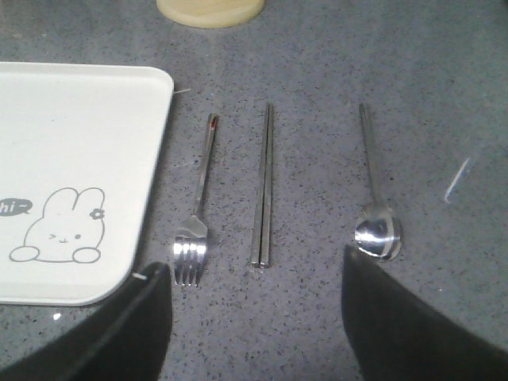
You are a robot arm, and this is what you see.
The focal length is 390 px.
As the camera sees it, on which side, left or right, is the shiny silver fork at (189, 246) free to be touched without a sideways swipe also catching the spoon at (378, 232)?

left

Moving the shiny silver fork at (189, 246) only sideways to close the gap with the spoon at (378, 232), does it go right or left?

right

